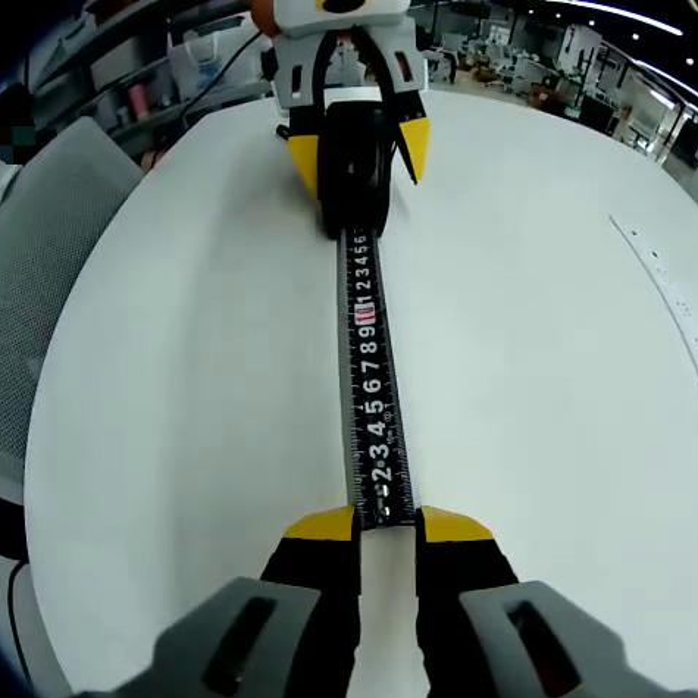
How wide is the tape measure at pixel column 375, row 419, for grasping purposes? 0.024 m
